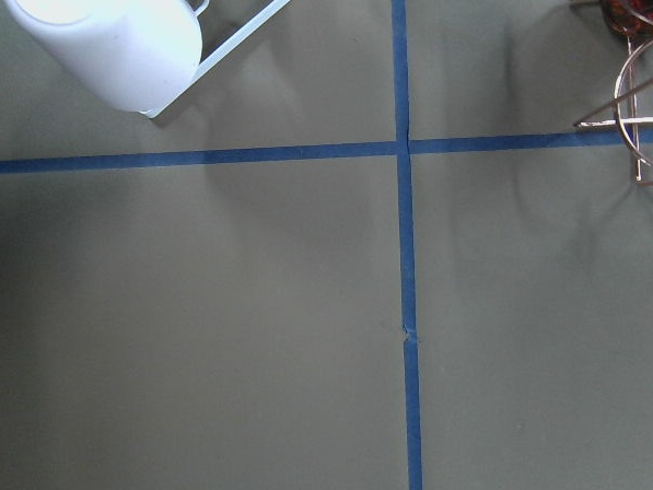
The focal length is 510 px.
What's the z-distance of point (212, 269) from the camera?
From the lens, point (212, 269) is about 37.2cm away.
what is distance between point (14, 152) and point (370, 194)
distance from point (14, 152) to point (370, 194) is roughly 26.6cm
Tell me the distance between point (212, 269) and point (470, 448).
The distance from point (212, 269) to point (470, 448) is 22.7cm.
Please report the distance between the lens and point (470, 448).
The camera sees point (470, 448) at a depth of 36.6cm.
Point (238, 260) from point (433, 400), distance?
Point (238, 260) and point (433, 400) are 17.3cm apart.
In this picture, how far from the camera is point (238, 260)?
The image puts point (238, 260) at a depth of 37.1cm.
